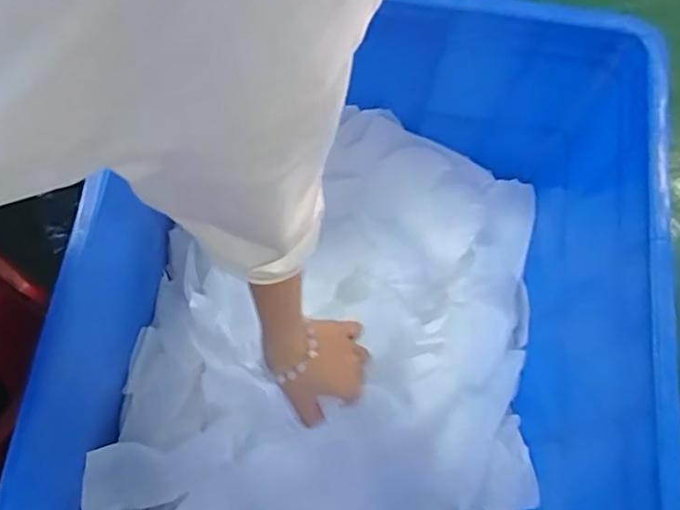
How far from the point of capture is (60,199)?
88.3cm

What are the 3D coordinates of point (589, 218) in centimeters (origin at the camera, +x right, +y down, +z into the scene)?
(25.2, -3.4, 69.5)

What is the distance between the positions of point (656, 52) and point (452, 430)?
0.42 meters

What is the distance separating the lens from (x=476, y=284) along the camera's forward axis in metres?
0.80

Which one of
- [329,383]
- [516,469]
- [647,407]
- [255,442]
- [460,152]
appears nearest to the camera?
[647,407]

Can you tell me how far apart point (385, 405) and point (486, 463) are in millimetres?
156

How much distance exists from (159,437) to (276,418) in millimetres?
128

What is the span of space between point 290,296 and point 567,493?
1.161 feet

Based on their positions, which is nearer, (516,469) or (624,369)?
(624,369)

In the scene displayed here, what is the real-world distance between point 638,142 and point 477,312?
258 millimetres

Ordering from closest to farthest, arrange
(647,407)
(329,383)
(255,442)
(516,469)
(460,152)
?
1. (647,407)
2. (329,383)
3. (255,442)
4. (516,469)
5. (460,152)

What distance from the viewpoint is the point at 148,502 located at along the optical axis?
64.0cm

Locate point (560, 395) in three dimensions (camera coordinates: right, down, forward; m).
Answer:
(0.225, 0.149, 0.682)

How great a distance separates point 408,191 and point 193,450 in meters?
0.42

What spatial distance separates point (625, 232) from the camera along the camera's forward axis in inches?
24.00

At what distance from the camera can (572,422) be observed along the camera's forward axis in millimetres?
648

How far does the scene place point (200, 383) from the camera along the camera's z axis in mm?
680

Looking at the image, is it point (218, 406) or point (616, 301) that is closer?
point (616, 301)

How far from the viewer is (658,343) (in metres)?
0.52

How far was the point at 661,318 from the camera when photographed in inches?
21.01

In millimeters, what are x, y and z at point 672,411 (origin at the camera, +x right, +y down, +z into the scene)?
(243, 118, 494)

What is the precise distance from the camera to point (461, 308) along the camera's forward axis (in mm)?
787
